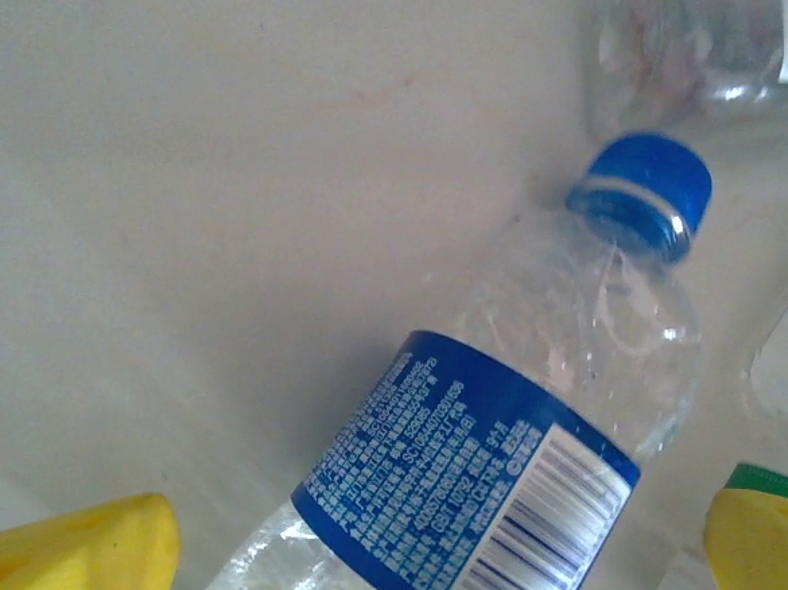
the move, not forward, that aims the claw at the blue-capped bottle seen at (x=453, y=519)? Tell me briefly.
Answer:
2 mm right and 10 mm up, then it's aligned.
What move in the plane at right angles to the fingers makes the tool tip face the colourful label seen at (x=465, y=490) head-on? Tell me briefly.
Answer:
Slide 4 mm right and 12 mm up.
